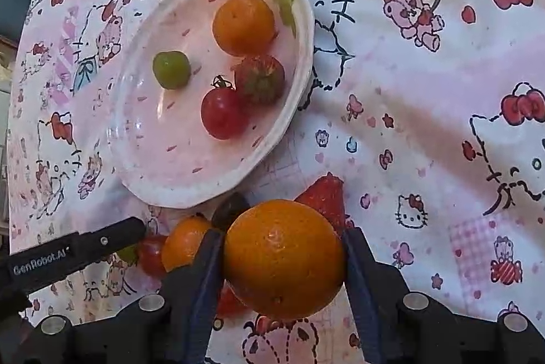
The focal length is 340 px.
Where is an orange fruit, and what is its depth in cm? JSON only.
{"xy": [283, 253], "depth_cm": 9.8}
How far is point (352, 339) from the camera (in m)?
0.15
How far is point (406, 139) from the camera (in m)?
0.16
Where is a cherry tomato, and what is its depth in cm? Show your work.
Position in the image: (224, 118)
Edge pixels: (211, 90), (234, 136)
Apparent size = √((234 − 211)² + (136 − 90)²) = 51 px
Actual size ≈ 3.4 cm
Distance = focal length × actual size / apparent size = 340 × 3.4 / 51 = 22.7 cm
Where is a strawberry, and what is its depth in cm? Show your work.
Position in the image: (258, 75)
Edge pixels: (234, 80), (285, 80)
Apparent size = 285 − 234 = 51 px
Actual size ≈ 3.1 cm
Distance = focal length × actual size / apparent size = 340 × 3.1 / 51 = 20.7 cm
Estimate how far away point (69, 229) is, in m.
0.28
